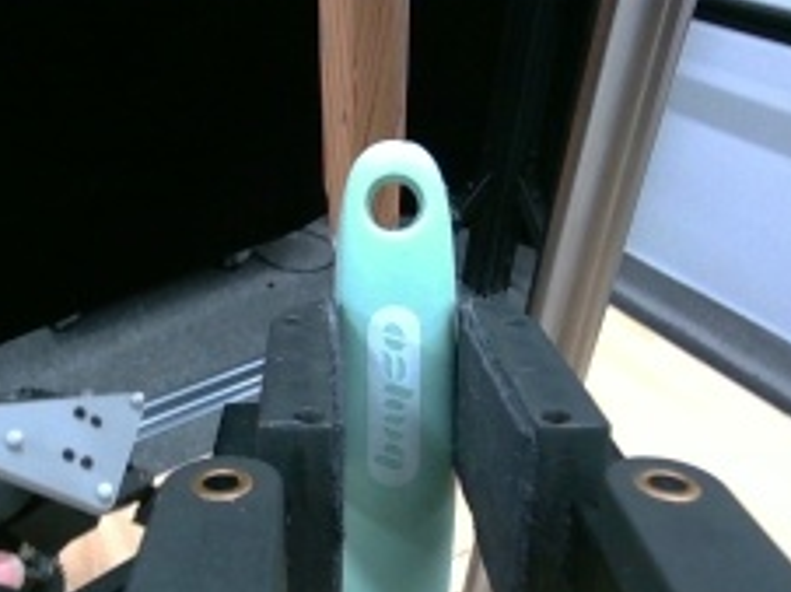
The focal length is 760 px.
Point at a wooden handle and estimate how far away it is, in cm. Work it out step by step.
Location: (344, 5)
Opposite edges: (323, 64), (407, 64)
Apparent size = 407 - 323 = 84 px
Actual size ≈ 1.9 cm
Depth = focal length · actual size / apparent size = 760 · 1.9 / 84 = 17.2 cm
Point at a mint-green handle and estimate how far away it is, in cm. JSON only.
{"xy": [397, 264], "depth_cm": 10.1}
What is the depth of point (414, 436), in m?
0.110
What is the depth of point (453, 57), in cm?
156.3
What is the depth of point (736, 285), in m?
1.532
